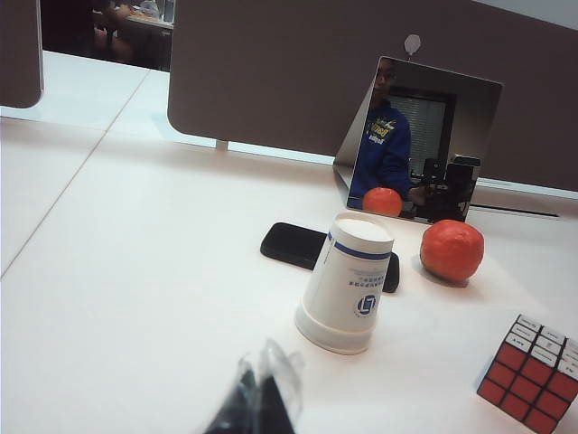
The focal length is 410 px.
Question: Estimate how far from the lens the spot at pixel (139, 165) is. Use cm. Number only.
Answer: 62.2

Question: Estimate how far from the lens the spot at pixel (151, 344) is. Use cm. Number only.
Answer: 31.6

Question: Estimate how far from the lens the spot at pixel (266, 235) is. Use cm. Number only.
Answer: 49.0

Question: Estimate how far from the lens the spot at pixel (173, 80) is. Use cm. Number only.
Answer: 69.3

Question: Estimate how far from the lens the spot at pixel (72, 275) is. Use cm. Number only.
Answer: 36.7

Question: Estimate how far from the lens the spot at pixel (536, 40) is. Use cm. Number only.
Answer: 78.3

